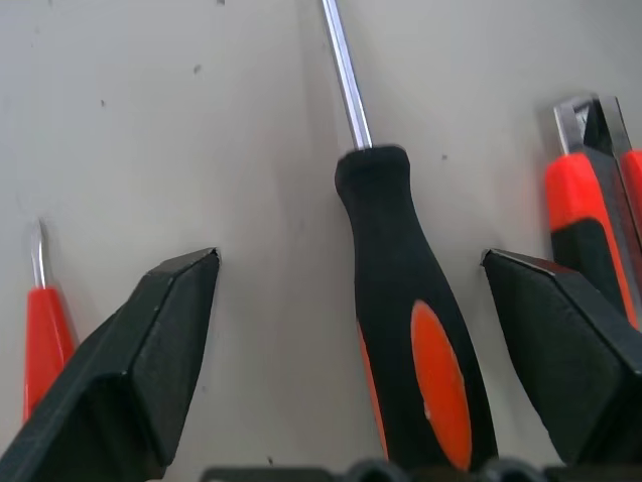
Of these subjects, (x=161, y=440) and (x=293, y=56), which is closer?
(x=161, y=440)

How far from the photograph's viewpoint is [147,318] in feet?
0.212

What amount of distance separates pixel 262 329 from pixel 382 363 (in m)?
0.033

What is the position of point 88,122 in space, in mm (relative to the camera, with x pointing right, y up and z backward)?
(-67, 34, -115)

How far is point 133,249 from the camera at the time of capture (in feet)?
0.347

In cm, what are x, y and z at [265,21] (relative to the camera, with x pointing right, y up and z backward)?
(-1.7, 6.7, -12.1)

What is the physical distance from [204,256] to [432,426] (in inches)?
2.37

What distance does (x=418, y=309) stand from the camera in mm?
83

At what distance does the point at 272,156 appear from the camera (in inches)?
4.38

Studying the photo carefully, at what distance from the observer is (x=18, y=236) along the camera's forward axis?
107 mm

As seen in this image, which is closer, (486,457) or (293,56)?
(486,457)

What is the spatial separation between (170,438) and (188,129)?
8.1 centimetres

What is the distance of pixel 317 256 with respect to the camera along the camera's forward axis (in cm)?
10.6

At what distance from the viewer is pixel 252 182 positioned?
4.32 inches

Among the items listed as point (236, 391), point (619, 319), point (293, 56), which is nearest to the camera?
point (619, 319)

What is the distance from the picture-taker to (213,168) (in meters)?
0.111

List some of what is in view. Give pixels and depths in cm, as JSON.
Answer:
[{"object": "black-orange handle", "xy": [412, 333], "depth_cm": 8.2}, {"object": "slim orange screwdriver", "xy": [42, 333], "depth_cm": 9.9}]

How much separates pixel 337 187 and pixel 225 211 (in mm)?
31
